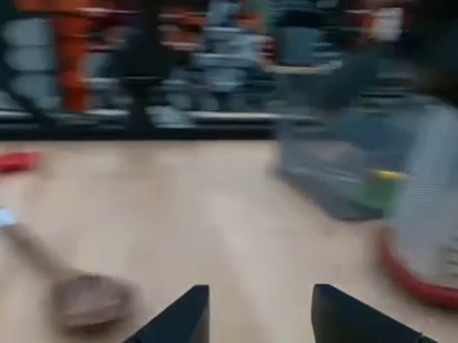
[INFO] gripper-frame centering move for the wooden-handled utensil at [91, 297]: 10.2 cm to the left and 9.2 cm down
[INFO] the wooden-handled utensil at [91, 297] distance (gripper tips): 21.2 cm
